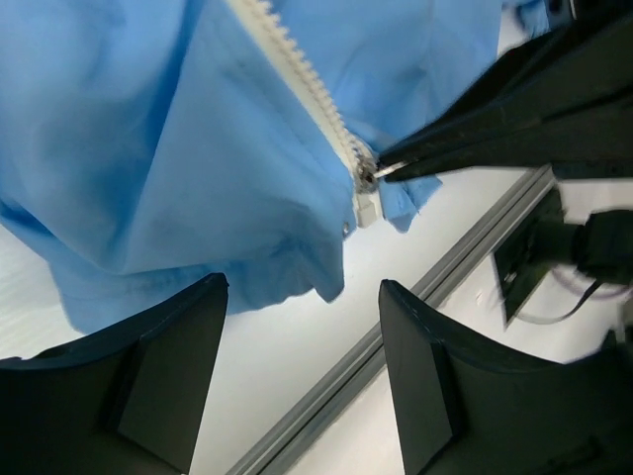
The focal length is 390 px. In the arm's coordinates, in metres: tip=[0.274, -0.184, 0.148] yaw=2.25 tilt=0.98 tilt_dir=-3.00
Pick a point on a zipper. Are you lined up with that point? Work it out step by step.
Zipper: pixel (262, 24)
Spot straight below the gripper: (300, 284)
Error right in the image ≈ -0.031 m
Error up in the image ≈ 0.078 m
Image right, in the arm's axes = (cos(yaw), sin(yaw)) = (cos(2.25), sin(2.25)) = (-0.628, 0.778)
Image up, in the arm's axes = (-sin(yaw), cos(yaw)) = (-0.778, -0.628)
Move = error right * image right + error up * image up = -0.031 * (-0.628, 0.778) + 0.078 * (-0.778, -0.628) = (-0.041, -0.073) m
Target = tip + move = (0.274, -0.184) + (-0.041, -0.073) = (0.233, -0.257) m
Length of the move = sqrt((-0.041)^2 + (-0.073)^2) = 0.084 m
Lined up (within 0.02 m)? 0.084 >= 0.02, so no
